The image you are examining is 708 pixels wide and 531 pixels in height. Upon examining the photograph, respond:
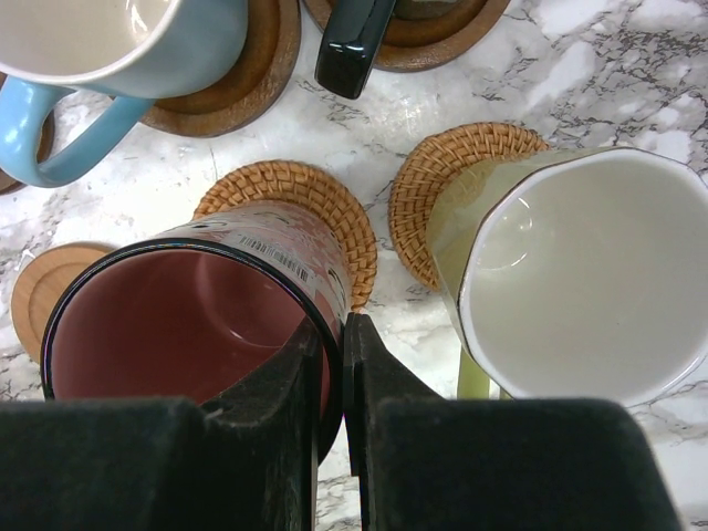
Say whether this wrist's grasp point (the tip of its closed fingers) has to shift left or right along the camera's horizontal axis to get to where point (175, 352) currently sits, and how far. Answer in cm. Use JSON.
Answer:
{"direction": "left", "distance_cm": 6.6}

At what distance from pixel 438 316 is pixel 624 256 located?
0.377 ft

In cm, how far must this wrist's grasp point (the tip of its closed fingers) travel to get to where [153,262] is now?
6.9

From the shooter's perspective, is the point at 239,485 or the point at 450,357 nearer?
the point at 239,485

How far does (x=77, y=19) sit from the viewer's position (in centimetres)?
16.9

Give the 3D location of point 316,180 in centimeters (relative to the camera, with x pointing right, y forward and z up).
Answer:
(-2.1, 23.2, 4.6)

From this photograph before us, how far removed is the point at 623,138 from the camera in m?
0.23

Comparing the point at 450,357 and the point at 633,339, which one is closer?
the point at 633,339

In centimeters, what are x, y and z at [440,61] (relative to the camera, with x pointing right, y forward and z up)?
(4.2, 21.6, 10.3)

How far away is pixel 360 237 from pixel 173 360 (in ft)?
0.37

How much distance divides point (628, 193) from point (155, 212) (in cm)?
22.5

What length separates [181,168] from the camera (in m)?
0.24

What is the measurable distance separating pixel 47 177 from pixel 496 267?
0.20 meters

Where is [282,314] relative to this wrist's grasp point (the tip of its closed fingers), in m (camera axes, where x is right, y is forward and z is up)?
(-0.030, 0.069, -0.005)

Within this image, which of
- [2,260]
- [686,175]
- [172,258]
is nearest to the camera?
[686,175]

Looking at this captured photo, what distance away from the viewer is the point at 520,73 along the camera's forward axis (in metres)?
0.22

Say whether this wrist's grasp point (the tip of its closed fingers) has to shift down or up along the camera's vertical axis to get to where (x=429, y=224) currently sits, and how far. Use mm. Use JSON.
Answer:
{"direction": "up", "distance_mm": 38}

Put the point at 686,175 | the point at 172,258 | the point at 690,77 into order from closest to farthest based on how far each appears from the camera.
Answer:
the point at 686,175 → the point at 172,258 → the point at 690,77

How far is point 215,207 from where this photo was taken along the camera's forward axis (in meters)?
0.23

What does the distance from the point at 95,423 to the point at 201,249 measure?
0.08 metres

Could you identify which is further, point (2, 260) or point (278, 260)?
point (2, 260)

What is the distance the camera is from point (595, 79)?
22.4cm

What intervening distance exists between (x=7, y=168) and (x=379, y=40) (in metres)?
0.12

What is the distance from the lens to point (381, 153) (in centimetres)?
23.4

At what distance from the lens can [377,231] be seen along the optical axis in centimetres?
24.5

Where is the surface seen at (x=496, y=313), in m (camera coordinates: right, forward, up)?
(0.065, 0.202, -0.021)

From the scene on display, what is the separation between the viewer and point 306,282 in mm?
124
